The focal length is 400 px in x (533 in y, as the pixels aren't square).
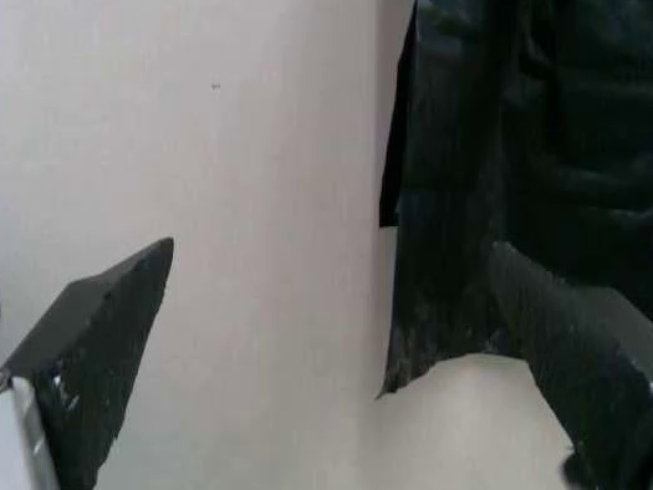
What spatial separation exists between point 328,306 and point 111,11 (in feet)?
0.926

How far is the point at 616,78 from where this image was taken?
0.359m

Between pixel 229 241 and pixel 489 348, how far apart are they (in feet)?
0.894

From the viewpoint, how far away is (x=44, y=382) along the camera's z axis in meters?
0.067

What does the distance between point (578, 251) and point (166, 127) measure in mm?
390

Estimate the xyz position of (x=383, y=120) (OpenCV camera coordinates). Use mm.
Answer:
(53, -89, 390)

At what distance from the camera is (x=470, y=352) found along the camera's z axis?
413 millimetres

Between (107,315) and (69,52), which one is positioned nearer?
(107,315)

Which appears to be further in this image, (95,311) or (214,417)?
(214,417)

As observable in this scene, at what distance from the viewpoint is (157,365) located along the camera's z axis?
1.264 ft

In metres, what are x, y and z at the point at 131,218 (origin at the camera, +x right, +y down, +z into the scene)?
(-0.183, -0.019, 0.364)

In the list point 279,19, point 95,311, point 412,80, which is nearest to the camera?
point 95,311

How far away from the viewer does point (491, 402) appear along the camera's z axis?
1.464 ft

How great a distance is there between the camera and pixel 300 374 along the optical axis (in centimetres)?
40.9

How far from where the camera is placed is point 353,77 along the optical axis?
1.249 feet

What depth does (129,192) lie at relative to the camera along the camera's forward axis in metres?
0.361

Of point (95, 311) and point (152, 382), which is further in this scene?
point (152, 382)

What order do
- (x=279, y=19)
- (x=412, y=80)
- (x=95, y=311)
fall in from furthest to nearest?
1. (x=279, y=19)
2. (x=412, y=80)
3. (x=95, y=311)

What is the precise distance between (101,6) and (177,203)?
142 mm

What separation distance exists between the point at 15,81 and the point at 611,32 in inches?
20.02

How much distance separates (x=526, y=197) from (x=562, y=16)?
11.8 cm

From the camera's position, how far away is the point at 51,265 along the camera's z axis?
14.10 inches

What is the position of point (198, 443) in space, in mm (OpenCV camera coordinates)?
(-132, 152, 401)
